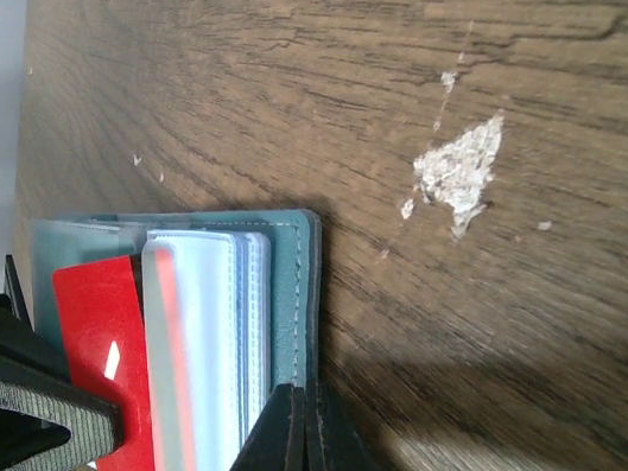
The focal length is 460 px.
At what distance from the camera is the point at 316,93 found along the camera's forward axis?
0.102 metres

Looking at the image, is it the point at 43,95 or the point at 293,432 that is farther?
the point at 43,95

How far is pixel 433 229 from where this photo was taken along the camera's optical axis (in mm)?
78

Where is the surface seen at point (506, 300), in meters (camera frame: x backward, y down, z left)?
(-0.068, 0.010, -0.028)

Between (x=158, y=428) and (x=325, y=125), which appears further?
(x=158, y=428)

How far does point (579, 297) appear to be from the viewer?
0.061 meters

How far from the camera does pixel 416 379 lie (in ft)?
0.264

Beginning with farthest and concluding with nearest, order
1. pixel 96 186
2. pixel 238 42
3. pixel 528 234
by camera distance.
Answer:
pixel 96 186 > pixel 238 42 > pixel 528 234

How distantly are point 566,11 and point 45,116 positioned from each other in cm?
37.8

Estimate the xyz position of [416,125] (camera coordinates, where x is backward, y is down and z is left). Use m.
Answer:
(-0.081, -0.019, -0.018)

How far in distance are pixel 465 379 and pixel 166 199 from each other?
0.125 meters

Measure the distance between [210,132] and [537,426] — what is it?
113 millimetres

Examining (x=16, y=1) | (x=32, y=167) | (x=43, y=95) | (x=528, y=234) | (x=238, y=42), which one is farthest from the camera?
(x=16, y=1)

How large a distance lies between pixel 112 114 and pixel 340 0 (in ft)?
0.515

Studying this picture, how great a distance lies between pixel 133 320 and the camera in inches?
5.51

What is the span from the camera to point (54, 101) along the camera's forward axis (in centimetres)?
32.4

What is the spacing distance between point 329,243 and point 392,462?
0.044 metres

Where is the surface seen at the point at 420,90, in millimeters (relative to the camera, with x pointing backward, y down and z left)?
(-80, -25, -18)

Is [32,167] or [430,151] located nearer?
[430,151]

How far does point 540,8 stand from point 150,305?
116mm

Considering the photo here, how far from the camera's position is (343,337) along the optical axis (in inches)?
3.72

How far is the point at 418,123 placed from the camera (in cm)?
8.1

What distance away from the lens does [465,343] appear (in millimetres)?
73
